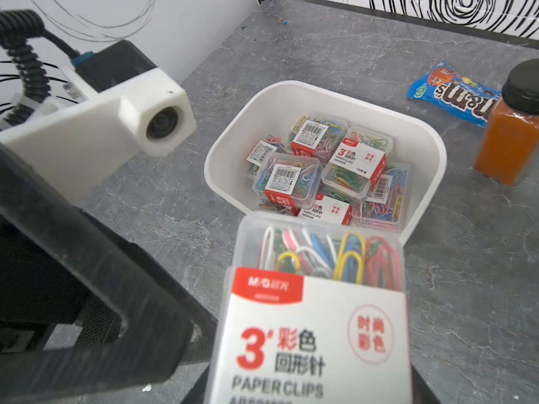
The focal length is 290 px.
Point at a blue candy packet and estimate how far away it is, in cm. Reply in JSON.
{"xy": [446, 89], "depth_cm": 34.2}
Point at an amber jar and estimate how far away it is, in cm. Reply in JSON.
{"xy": [537, 87], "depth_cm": 21.2}
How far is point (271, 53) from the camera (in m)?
0.516
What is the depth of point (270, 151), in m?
0.335
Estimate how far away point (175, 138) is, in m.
0.162
